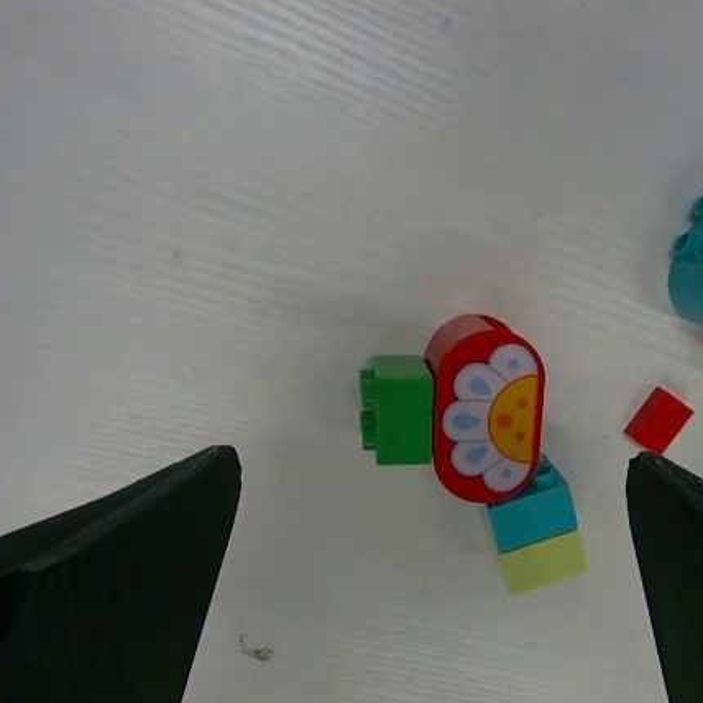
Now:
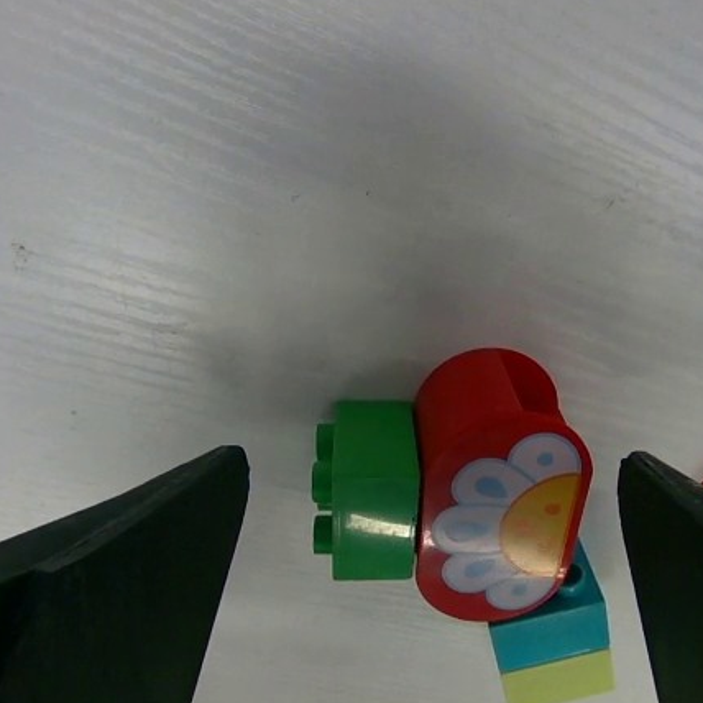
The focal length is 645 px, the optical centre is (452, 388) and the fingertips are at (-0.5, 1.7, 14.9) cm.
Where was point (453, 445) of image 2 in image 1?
[452, 356]
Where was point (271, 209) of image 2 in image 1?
[331, 225]
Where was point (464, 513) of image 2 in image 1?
[463, 407]
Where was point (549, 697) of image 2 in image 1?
[538, 578]
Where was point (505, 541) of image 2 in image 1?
[492, 430]
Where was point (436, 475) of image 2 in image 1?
[442, 380]
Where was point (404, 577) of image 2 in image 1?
[426, 462]
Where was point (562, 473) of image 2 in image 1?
[525, 375]
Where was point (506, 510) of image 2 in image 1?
[491, 404]
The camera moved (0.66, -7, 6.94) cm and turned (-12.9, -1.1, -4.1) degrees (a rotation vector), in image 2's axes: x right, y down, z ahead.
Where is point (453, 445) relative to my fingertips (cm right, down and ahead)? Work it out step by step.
Same point in image 1: (452, 356)
Lens distortion: small
Without the rotation = (452, 356) rotated by (12.9, 1.1, 4.1) degrees = (472, 207)
Shift in y = 207 − 445 = -238 px
Pixels from centre = 207 − 388 = -181 px
Depth = (focal length × move down − pixels from centre × move ahead) ÷ shift = (645 × (-7) − (-181) × 6.94) ÷ (-238) = (-4515 − (-1256.14)) ÷ (-238) = -3258.86 ÷ (-238) = 13.7 cm
Right of the camera = (x − centre x) × depth ÷ focal length = (453 − 452) × 13.7 ÷ 645 = 0.0 cm
Down from the camera = (y − centre y) × depth ÷ focal length = (445 − 388) × 13.7 ÷ 645 = 1.2 cm
From the fingertips = (right, down, depth) − fingertips = (0.0, 1.2, 13.7) − (-0.5, 1.7, 14.9) = (0.5, -0.5, -1.2) cm
Would the fingertips close on that exact spot? maybe
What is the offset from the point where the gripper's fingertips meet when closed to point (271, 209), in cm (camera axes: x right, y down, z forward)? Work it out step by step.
Same point in image 1: (331, 225)
Lens distortion: small
Without the rotation = (331, 225) rotated by (12.9, 1.1, 4.1) degrees = (352, 50)
Shift in y = 50 − 209 = -159 px
Pixels from centre = 50 − 388 = -338 px
Depth = (focal length × move down − pixels from centre × move ahead) ÷ shift = (645 × (-7) − (-338) × 6.94) ÷ (-159) = (-4515 − (-2345.72)) ÷ (-159) = -2169.28 ÷ (-159) = 13.6 cm
Right of the camera = (x − centre x) × depth ÷ focal length = (271 − 452) × 13.6 ÷ 645 = -3.8 cm
Down from the camera = (y − centre y) × depth ÷ focal length = (209 − 388) × 13.6 ÷ 645 = -3.8 cm
From the fingertips = (right, down, depth) − fingertips = (-3.8, -3.8, 13.6) − (-0.5, 1.7, 14.9) = (-3.3, -5.5, -1.3) cm
Would the fingertips close on that exact spot? no
